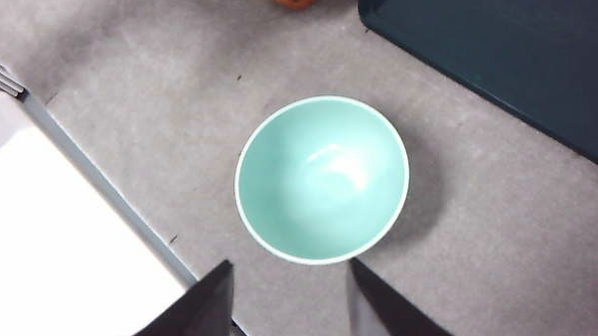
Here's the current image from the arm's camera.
Suppose the photo fades out column by column, beginning on the left. Is the tray @ column 499, row 19 gone before the middle of the picture? Return JSON.
Answer: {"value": "no"}
A hand reaching in from which edge of the photo is less likely to knock the tray @ column 499, row 19, right or left? Return JSON.
Answer: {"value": "left"}
